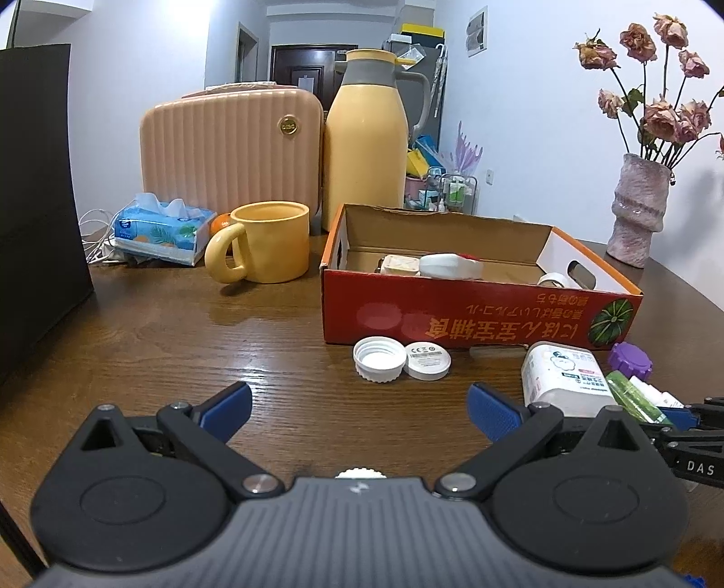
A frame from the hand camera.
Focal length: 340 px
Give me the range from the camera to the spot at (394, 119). Around 47.0 centimeters.
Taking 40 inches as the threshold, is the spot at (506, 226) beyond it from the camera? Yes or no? No.
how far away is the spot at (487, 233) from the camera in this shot 46.5 centimeters from the camera.
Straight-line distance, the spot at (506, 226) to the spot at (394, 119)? The distance is about 23.6 centimeters.
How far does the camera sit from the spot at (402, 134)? Roughly 49.2 centimeters.
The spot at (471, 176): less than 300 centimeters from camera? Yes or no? Yes.
